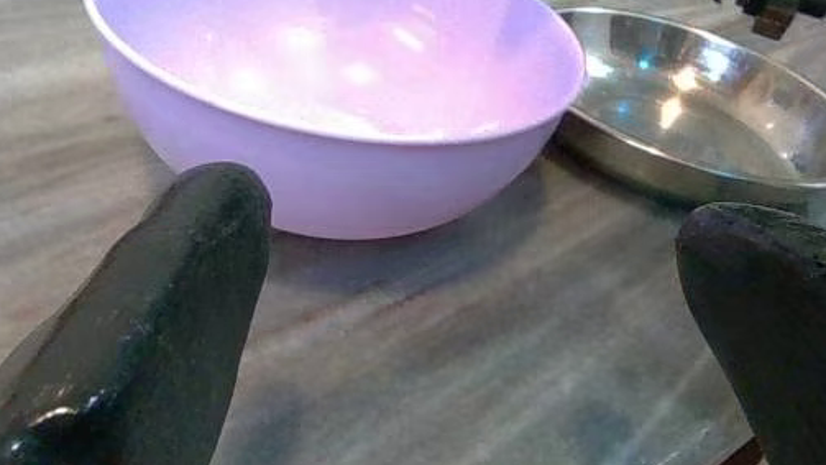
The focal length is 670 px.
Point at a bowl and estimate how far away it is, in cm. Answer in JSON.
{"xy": [335, 56], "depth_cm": 26.4}
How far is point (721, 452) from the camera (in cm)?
18.1
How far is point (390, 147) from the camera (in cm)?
15.4
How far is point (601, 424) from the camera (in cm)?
17.9
